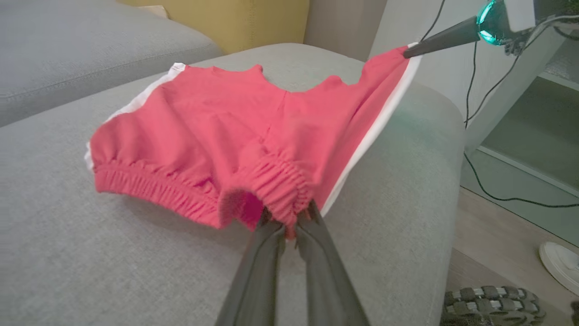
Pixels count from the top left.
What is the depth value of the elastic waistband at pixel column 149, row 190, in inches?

Close to 5.6 in.

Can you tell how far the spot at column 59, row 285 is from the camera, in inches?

5.0 in.

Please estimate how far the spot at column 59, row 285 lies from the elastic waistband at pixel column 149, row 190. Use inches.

Around 3.0 in, point to point.

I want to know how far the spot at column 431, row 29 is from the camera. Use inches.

About 30.1 in.

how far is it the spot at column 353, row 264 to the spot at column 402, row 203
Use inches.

Just about 3.9 in.

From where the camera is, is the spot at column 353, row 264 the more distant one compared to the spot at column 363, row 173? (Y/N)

N

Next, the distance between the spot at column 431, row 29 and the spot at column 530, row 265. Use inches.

Roughly 32.6 in.

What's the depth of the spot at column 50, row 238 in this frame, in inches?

Looks like 5.6 in.

